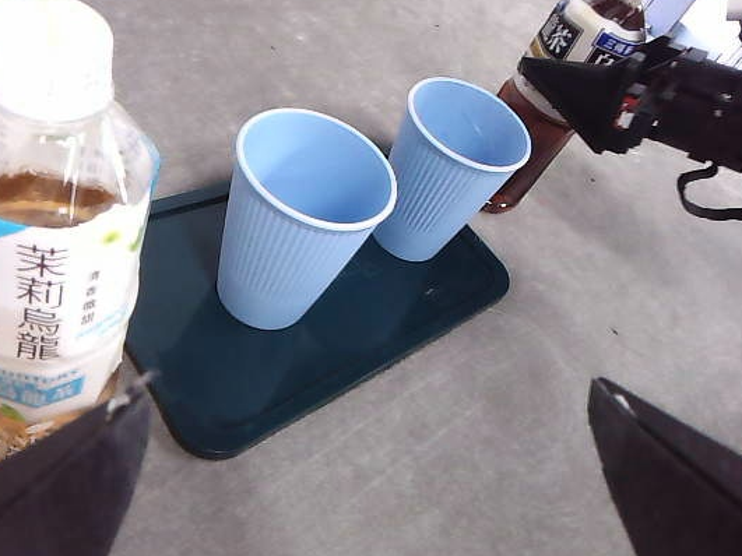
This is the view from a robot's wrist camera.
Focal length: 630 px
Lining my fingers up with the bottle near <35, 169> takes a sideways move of 9.0 cm to the left.
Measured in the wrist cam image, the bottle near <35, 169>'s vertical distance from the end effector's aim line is 3.1 cm up.
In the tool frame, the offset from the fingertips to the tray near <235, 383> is 7.5 cm to the left, 11.9 cm down and 19.3 cm forward.
